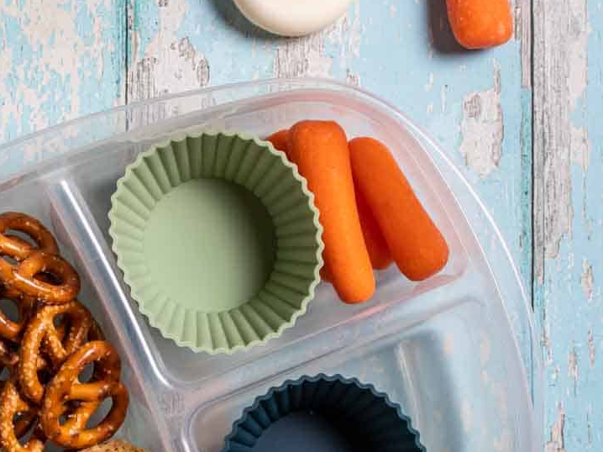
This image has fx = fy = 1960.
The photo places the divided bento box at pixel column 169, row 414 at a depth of 60 centimetres.
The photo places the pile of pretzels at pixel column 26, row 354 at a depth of 58 centimetres.
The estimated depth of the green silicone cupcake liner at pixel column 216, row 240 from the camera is 61 centimetres.
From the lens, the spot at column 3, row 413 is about 58 centimetres away.
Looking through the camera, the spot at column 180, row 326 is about 60 centimetres away.
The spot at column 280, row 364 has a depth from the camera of 61 centimetres.
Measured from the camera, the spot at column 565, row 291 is 64 centimetres away.
